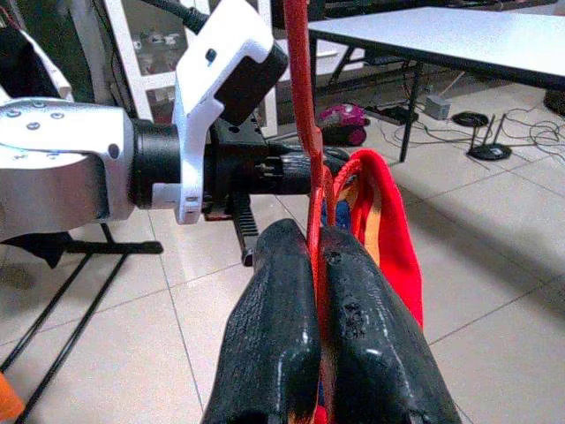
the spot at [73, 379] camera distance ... 89.2 cm
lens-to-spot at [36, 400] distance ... 86.9 cm
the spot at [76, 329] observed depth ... 98.9 cm
